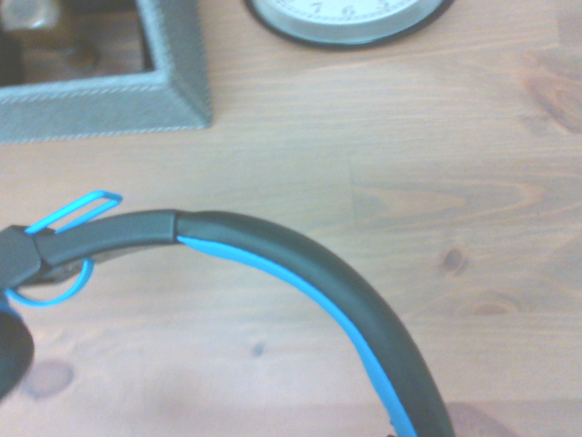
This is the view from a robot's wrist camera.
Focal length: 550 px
depth from camera for the spot at pixel (514, 182)
I need it in cm. Digits only. Answer: 27.2
Estimate depth: the spot at pixel (123, 332). I need it in cm. Digits only. Answer: 28.8
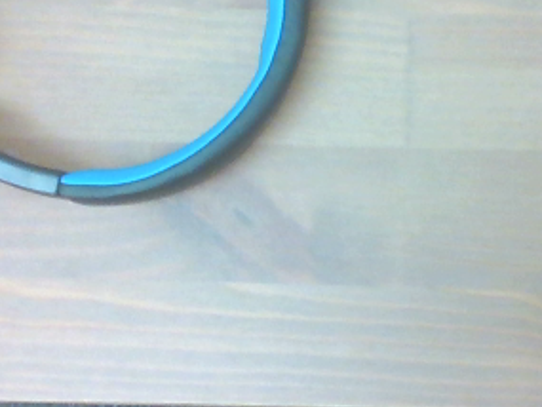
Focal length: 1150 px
depth from camera for the spot at pixel (200, 358)
I need it in cm. Digits only. Answer: 39.0
Estimate depth: the spot at pixel (390, 116). I need it in cm. Digits only. Answer: 38.1
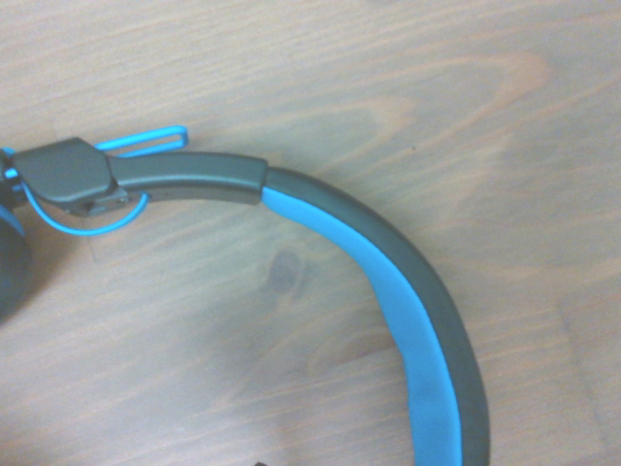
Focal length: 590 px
depth from camera for the spot at pixel (191, 276)
I need it in cm. Digits only. Answer: 16.5
Estimate depth: the spot at pixel (401, 267). I need it in cm. Digits only. Answer: 13.8
